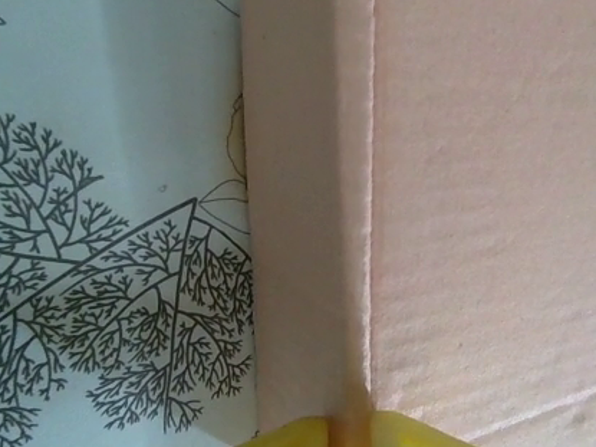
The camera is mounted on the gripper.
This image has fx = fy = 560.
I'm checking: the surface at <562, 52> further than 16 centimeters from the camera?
no
